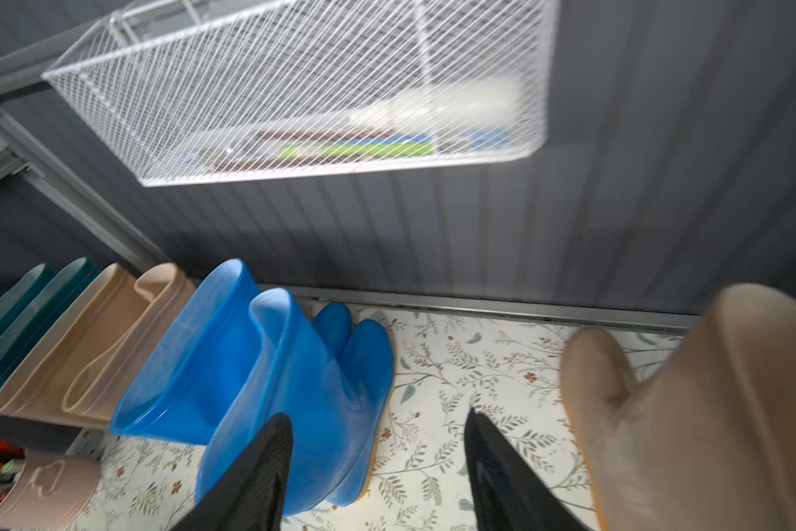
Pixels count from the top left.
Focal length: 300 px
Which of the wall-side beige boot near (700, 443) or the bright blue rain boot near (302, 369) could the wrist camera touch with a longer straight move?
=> the bright blue rain boot
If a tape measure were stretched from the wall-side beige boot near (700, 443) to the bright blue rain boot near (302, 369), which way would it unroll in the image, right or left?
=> left
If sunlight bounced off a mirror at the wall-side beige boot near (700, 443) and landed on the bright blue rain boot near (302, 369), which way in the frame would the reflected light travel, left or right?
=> left
